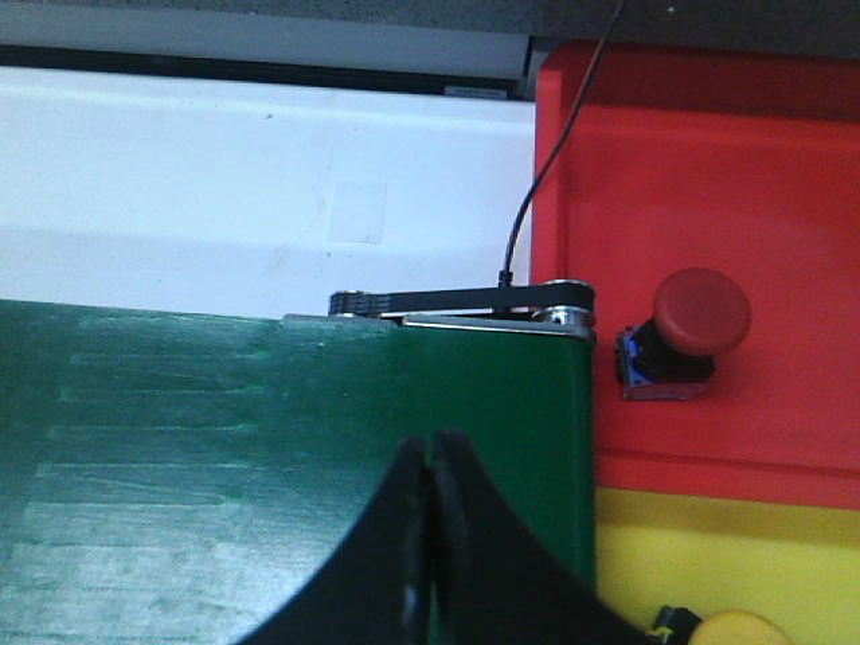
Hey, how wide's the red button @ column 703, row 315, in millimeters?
It's about 37 millimeters across.
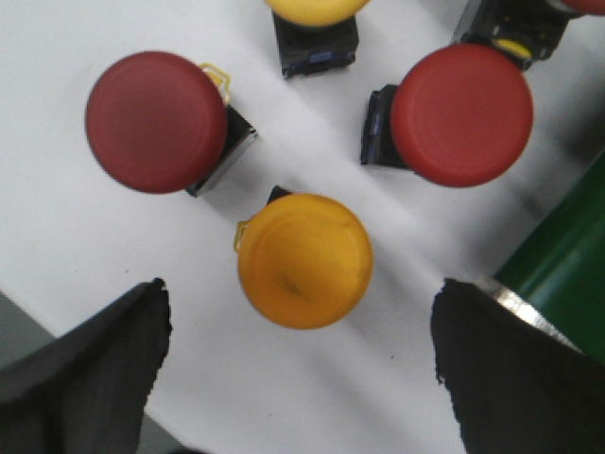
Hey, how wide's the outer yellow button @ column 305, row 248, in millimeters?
It's about 38 millimeters across.
